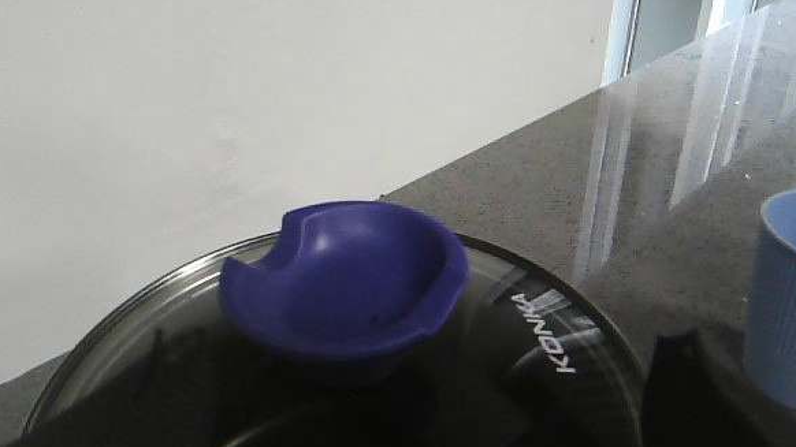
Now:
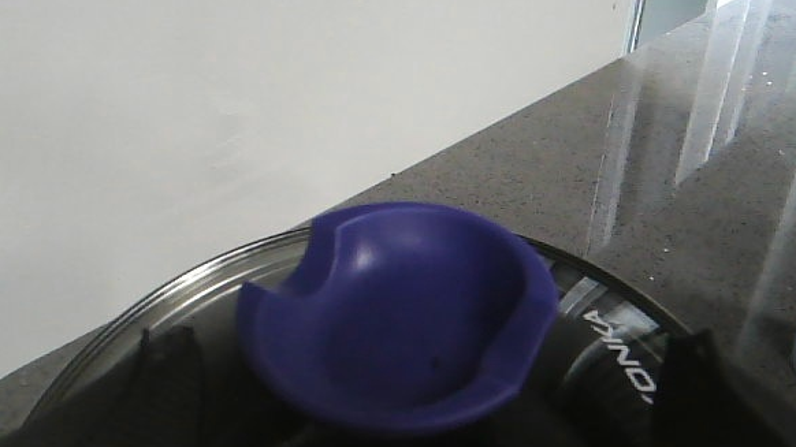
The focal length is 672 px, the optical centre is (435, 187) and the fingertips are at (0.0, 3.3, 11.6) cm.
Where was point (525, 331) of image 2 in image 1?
[442, 294]
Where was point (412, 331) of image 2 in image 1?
[356, 297]
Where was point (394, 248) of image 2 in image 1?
[349, 236]
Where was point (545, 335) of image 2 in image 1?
[458, 298]
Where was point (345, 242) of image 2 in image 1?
[309, 231]
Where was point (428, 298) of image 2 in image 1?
[372, 274]
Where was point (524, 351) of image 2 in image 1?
[440, 308]
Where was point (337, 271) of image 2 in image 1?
[302, 252]
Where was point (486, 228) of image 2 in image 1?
[421, 221]
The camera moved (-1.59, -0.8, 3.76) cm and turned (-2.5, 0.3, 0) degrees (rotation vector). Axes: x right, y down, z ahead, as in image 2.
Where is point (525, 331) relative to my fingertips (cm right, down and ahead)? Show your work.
In image 1: (442, 294)
Lens distortion: small
Without the rotation = (442, 294) rotated by (2.5, -0.3, 0) degrees = (438, 264)
Disparity in x = 438 - 525 = -87 px
Pixels from centre = 438 - 435 = 3 px
Depth = (focal length * move right - pixels from centre * move ahead) / disparity = (672 * (-1.59) - 3 * 3.76) / (-87) = (-1068.48 - 11.28) / (-87) = -1079.76 / (-87) = 12.4 cm
Right of the camera = (x - centre x) * depth / focal length = (525 - 435) * 12.4 / 672 = 1.7 cm
Down from the camera = (y - centre y) * depth / focal length = (331 - 187) * 12.4 / 672 = 2.7 cm
Offset = (right, down, depth) - fingertips = (1.7, 2.7, 12.4) - (0.0, 3.3, 11.6) = (1.7, -0.6, 0.8) cm
Would the fingertips close on that exact spot? maybe
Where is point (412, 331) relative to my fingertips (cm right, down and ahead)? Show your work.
In image 1: (356, 297)
Lens distortion: small
Without the rotation = (356, 297) rotated by (2.5, -0.3, 0) degrees = (353, 267)
Disparity in y = 267 - 331 = -64 px
Pixels from centre = 267 - 187 = 80 px
Depth = (focal length * move down - pixels from centre * move ahead) / disparity = (672 * (-0.8) - 80 * 3.76) / (-64) = (-537.6 - 300.8) / (-64) = -838.4 / (-64) = 13.1 cm
Right of the camera = (x - centre x) * depth / focal length = (412 - 435) * 13.1 / 672 = -0.4 cm
Down from the camera = (y - centre y) * depth / focal length = (331 - 187) * 13.1 / 672 = 2.8 cm
Offset = (right, down, depth) - fingertips = (-0.4, 2.8, 13.1) - (0.0, 3.3, 11.6) = (-0.4, -0.5, 1.5) cm
Would the fingertips close on that exact spot? no
